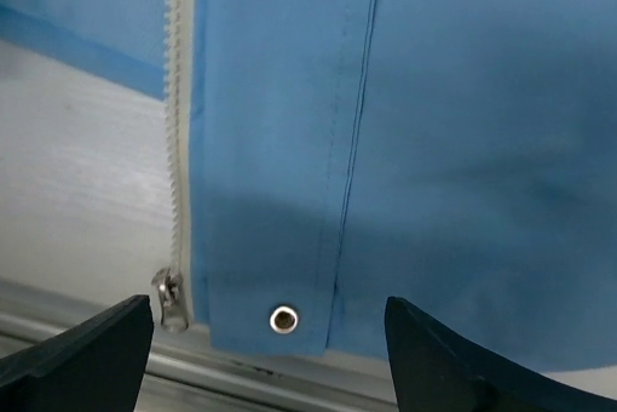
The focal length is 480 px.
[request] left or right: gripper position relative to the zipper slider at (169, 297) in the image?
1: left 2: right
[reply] 2
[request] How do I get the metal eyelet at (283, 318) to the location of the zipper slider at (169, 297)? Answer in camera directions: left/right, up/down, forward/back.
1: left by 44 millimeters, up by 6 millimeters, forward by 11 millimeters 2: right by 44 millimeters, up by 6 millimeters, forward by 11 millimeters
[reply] 1
